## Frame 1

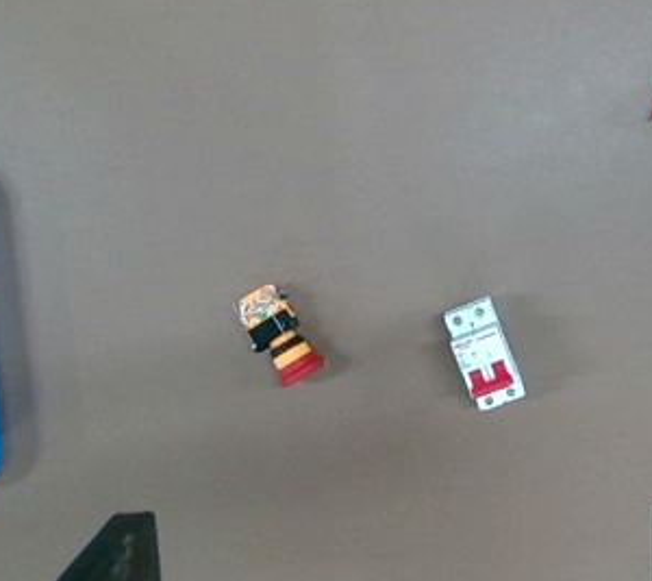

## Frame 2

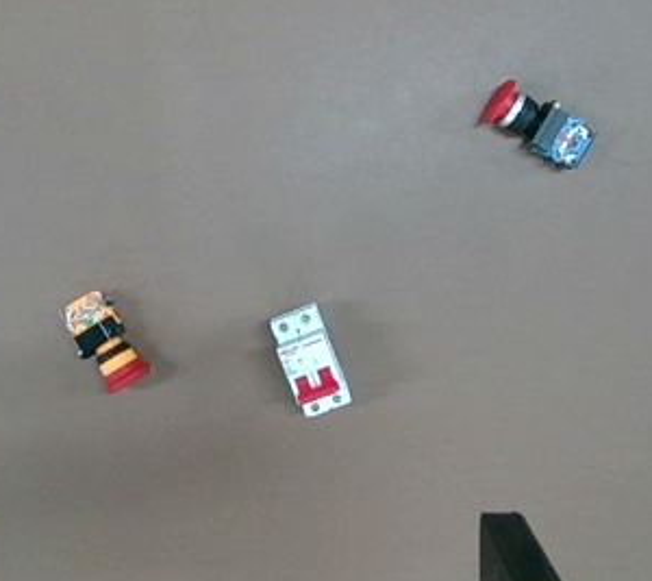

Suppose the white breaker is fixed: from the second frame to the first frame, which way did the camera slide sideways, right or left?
Left.
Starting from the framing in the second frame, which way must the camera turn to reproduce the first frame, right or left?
Left.
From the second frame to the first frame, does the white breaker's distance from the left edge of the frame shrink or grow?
Grow.
